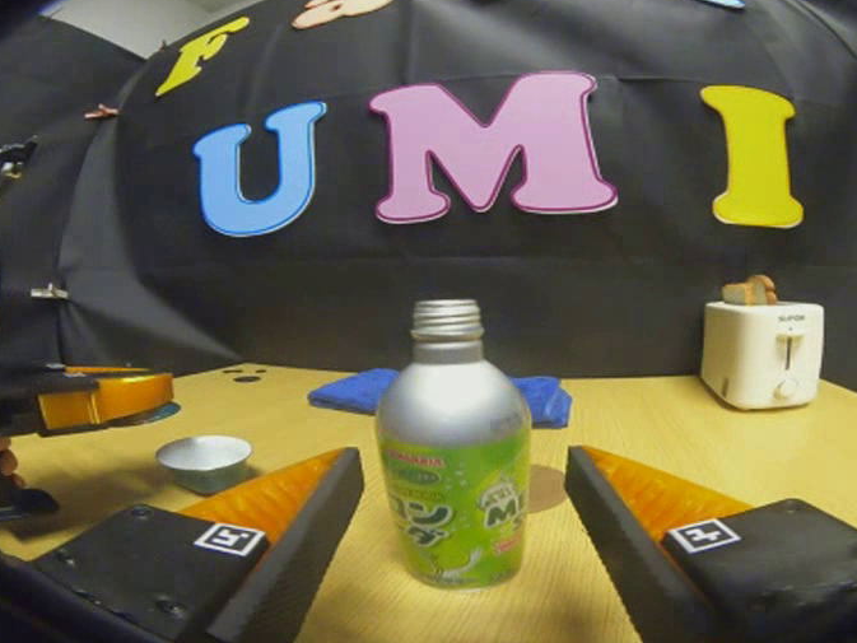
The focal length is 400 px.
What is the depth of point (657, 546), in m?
0.08
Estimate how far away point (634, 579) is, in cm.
7.4
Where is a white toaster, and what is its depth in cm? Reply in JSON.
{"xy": [762, 339], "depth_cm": 37.8}
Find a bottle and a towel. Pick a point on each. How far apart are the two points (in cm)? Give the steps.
Bottle: pixel (451, 415), depth ≈ 14.6 cm
Towel: pixel (349, 394), depth ≈ 55.3 cm
Difference in the image plane ≈ 18.3 cm
Depth difference = 55.3 − 14.6 = 40.7 cm
Total distance = √(difference in the image plane² + depth difference²) = √(18.3² + 40.7²) = 44.6 cm
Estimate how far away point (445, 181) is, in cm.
58.9
